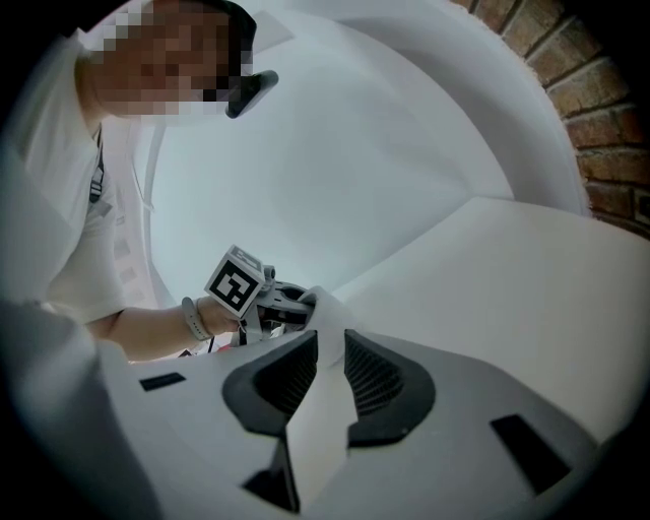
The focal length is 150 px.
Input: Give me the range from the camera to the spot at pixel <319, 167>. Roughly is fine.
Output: The camera is 38 centimeters from the spot at pixel <319, 167>.
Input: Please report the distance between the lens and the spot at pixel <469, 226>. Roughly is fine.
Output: It's roughly 24 centimeters from the lens.
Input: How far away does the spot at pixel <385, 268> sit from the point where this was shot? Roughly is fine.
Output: Approximately 39 centimeters.
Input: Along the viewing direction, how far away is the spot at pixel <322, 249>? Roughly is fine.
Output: Around 47 centimeters.
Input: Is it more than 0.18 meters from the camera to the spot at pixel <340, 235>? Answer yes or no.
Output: yes
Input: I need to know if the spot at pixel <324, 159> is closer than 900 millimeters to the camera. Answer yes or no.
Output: yes
